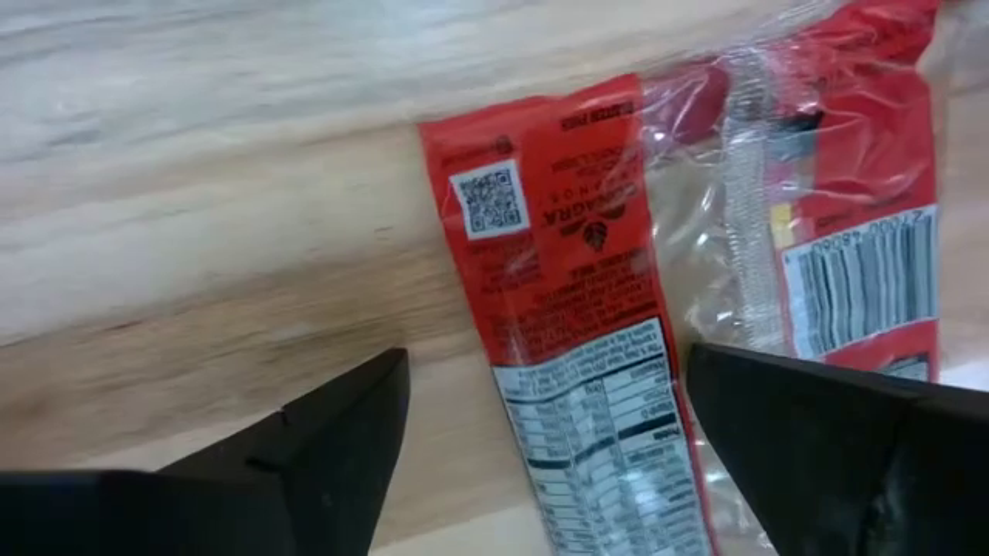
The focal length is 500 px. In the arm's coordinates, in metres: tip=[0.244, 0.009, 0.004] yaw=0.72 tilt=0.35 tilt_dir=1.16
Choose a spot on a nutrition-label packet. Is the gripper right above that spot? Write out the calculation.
Nutrition-label packet: at (589, 400)
Where the gripper would land: (545, 370)
Error right in the picture: about 0.008 m
Error up in the picture: about -0.006 m
Picture right, in the arm's axes = (cos(yaw), sin(yaw)) = (cos(0.72), sin(0.72)) = (0.752, 0.659)
Picture up, in the arm's axes = (-sin(yaw), cos(yaw)) = (-0.659, 0.752)
Move = error right * picture right + error up * picture up = 0.008 * (0.752, 0.659) + (-0.006) * (-0.659, 0.752) = (0.010, 0.001) m
Target = tip + move = (0.244, 0.009) + (0.010, 0.001) = (0.254, 0.010) m
Distance to move = sqrt(0.010^2 + 0.001^2) = 0.010 m
Lined up (within 0.02 m)? 0.010 < 0.02, so yes
